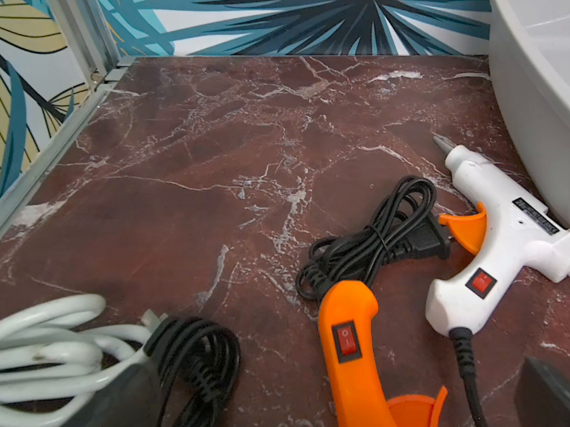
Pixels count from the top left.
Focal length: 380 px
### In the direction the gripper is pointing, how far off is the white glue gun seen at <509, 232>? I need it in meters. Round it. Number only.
0.12

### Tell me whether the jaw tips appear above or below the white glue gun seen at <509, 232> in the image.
below

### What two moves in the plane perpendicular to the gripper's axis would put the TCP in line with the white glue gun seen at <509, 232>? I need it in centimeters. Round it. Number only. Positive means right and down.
[10, 5]

